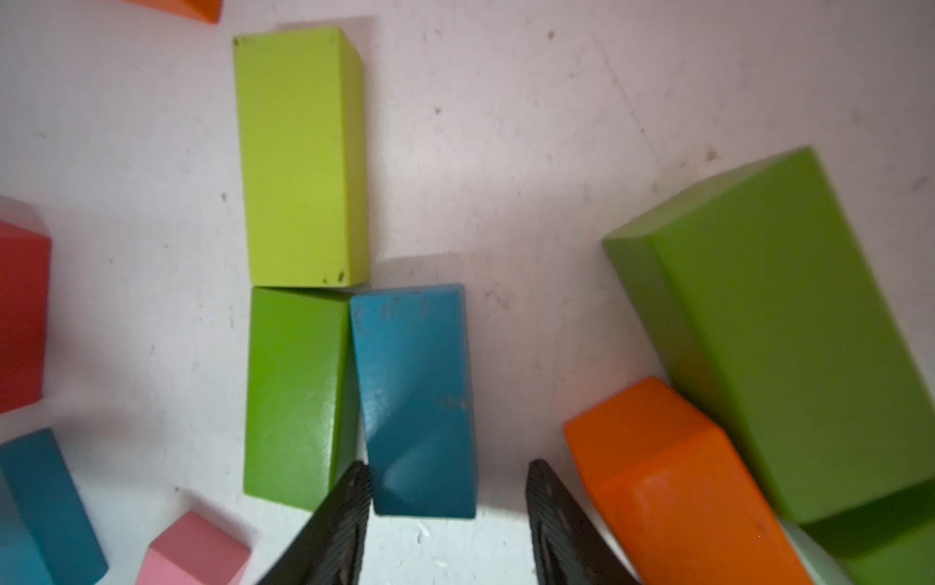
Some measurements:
(1) Quick check: fingertips to the lime block located at (303, 157), along the approach axis, how far? In inches, please. Just the number.
Solution: 1.0
(2) Relative to the gripper's current aim, how far over and up or down is the lime block located at (303, 157)? In inches, please. Just the number. Count right and down as positive.
Solution: (-1.5, -3.1)
(3) The gripper should point straight at the blue block located at (415, 399). How far must it move in each in-plane direction? In inches, please. Just the number. Use signs: + is right and down.
Solution: (-0.4, -0.9)
(4) How far must I translate sideways so my jaws align with the large green block located at (789, 329)? In inches, please. Just the number. Count right as positive.
Solution: +2.4
(5) Work out how far left or right the orange block located at (673, 482) is from the claw. In inches, please. Just the number. Positive means right.
Solution: +1.7
